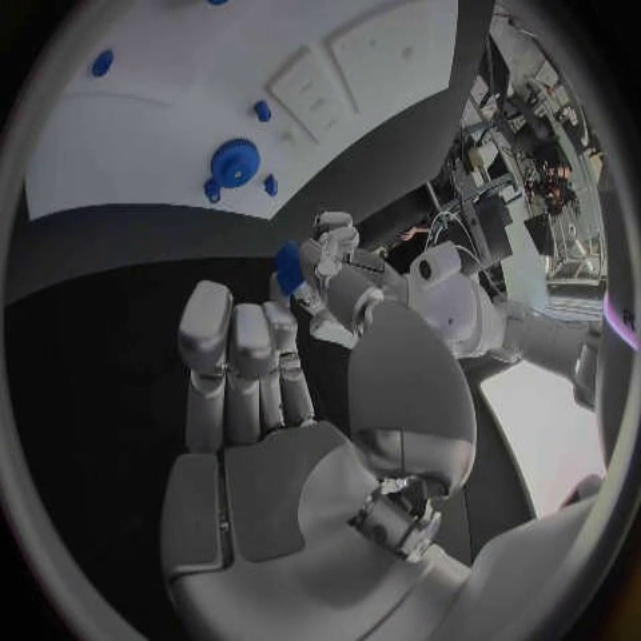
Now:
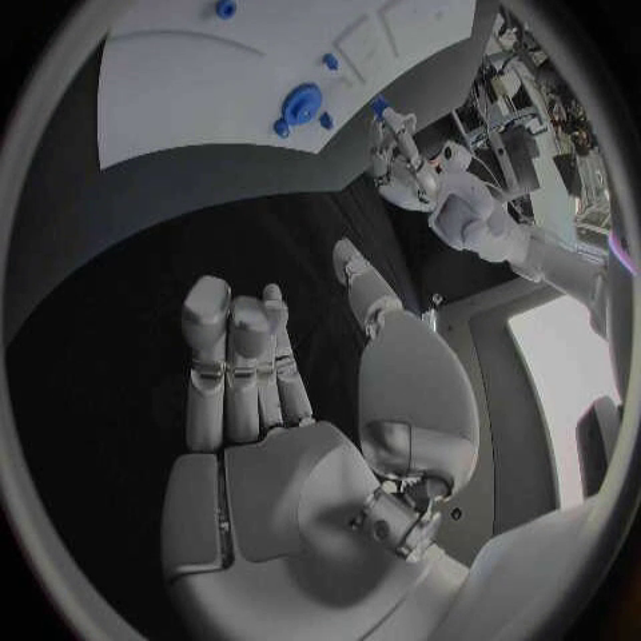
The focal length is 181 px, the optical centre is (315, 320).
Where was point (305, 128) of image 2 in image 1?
[244, 192]
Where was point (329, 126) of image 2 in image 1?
[272, 191]
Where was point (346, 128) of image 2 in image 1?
[300, 195]
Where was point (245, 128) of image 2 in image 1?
[169, 189]
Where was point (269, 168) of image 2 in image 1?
[211, 232]
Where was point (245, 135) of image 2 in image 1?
[171, 196]
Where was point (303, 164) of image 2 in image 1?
[255, 230]
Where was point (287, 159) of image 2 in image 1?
[233, 224]
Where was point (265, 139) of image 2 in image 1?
[197, 201]
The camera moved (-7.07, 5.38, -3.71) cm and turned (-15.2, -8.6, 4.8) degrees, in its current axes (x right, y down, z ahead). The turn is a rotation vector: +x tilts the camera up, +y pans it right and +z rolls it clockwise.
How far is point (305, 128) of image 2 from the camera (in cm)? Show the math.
Match in image 1: (244, 192)
Lens distortion: too large to triangulate
Depth ≈ 24.8 cm
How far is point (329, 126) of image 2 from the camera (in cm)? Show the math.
Match in image 1: (272, 191)
Lens distortion: too large to triangulate
Depth ≈ 23.8 cm
